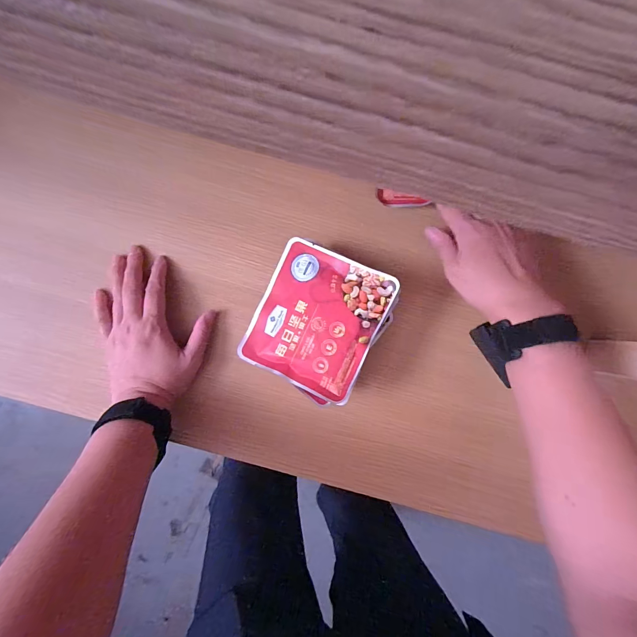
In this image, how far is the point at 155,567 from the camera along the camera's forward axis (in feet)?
3.458

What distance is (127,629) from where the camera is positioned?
3.276 feet

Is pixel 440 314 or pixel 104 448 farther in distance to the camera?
pixel 440 314

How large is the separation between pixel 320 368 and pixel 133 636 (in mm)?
1263

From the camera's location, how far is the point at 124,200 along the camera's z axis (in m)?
0.636

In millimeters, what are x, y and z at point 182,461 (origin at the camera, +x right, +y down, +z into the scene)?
(-443, 466, 1094)

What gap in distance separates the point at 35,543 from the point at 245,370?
21.5 centimetres

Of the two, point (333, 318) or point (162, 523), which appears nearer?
point (333, 318)

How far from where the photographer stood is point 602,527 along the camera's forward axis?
22.3cm

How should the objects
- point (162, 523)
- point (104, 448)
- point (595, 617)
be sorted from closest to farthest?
1. point (595, 617)
2. point (104, 448)
3. point (162, 523)

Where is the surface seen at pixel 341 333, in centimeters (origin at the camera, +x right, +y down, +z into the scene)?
(2.1, 1.4, 31.1)

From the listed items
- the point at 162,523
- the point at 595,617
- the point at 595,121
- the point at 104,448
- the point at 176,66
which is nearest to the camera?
the point at 595,617

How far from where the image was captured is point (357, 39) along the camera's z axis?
45.9 centimetres

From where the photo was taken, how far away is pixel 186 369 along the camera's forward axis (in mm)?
350

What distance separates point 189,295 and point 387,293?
221mm

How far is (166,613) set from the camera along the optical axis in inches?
41.46

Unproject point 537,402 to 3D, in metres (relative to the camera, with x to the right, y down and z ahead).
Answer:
(0.175, 0.067, 0.268)

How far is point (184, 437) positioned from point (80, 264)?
1.228 feet

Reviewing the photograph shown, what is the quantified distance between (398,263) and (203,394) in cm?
25.8

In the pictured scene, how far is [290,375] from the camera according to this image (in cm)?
32.0

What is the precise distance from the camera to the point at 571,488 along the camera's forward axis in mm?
240

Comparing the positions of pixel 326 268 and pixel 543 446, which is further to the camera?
pixel 326 268

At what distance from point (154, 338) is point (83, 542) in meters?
0.173
